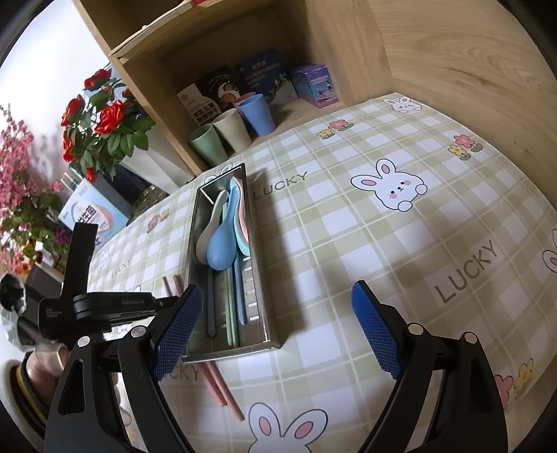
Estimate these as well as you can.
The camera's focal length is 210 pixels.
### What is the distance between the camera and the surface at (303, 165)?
about 13.3 inches

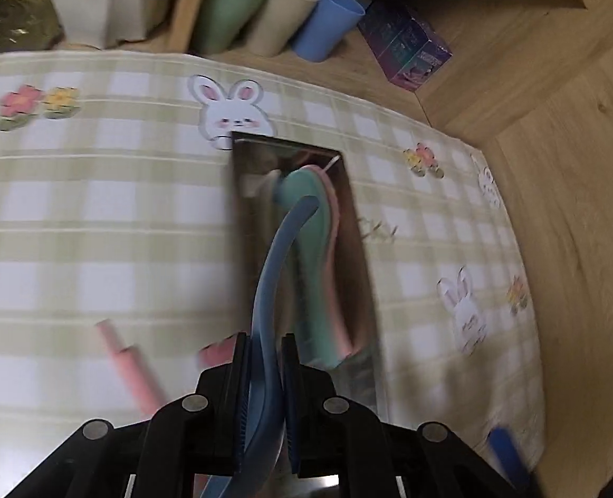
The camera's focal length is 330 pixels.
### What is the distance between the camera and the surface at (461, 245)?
about 14.8 inches

